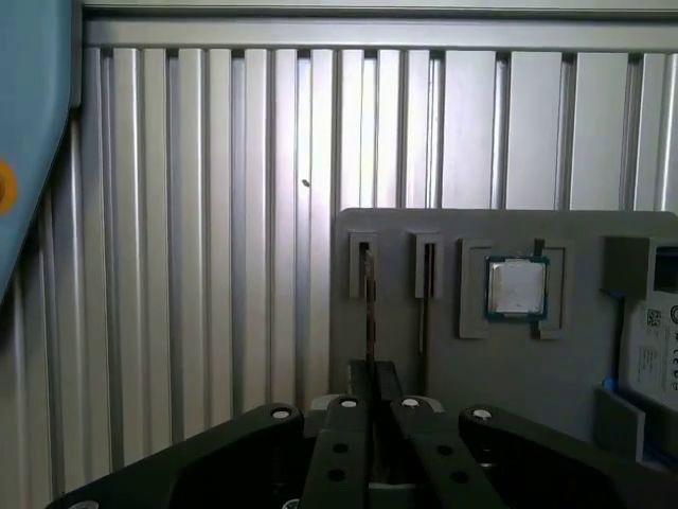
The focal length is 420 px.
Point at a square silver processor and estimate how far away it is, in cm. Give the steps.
Pixel: (516, 281)
Opposite edges: (489, 286), (545, 288)
Size in pixels = √((545 - 489)² + (288 - 286)²) = 56 px
Real size ≈ 3.3 cm
Depth = focal length · real size / size in pixels = 420 · 3.3 / 56 = 24.8 cm
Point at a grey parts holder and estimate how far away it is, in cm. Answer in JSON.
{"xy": [540, 370], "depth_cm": 25.3}
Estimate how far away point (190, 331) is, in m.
0.261
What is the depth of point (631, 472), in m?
0.085
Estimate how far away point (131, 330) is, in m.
0.261
